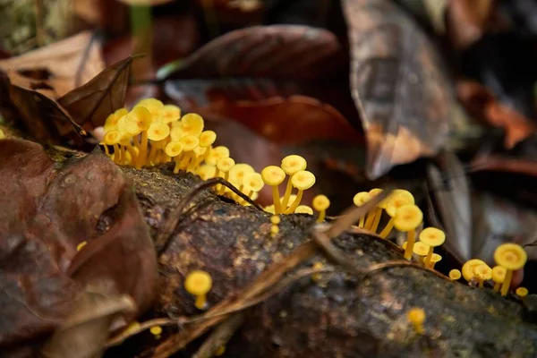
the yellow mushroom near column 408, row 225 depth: 169 mm
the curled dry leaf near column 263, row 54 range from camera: 290 mm
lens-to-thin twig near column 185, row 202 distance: 177 mm
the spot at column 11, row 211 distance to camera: 176 mm
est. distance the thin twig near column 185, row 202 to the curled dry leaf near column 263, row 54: 123 mm
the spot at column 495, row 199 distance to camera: 266 mm
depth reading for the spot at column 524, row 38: 331 mm
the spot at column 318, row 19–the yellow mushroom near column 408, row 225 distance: 168 mm
